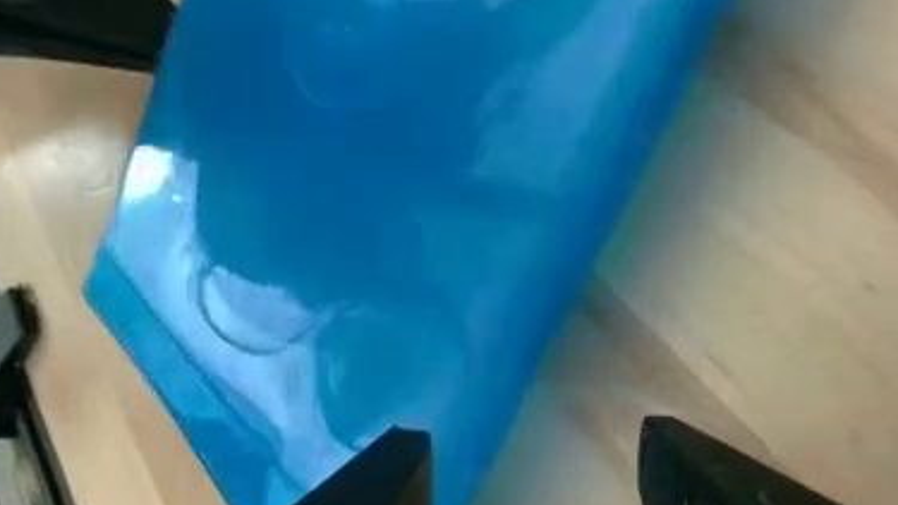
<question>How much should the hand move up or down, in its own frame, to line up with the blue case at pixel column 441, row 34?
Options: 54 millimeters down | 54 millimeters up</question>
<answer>54 millimeters up</answer>
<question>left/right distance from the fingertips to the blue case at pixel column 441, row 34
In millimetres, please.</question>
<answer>15 millimeters left</answer>
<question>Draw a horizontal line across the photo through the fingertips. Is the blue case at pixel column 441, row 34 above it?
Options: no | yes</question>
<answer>yes</answer>
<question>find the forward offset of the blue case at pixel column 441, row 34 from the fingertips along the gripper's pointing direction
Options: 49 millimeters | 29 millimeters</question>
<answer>49 millimeters</answer>
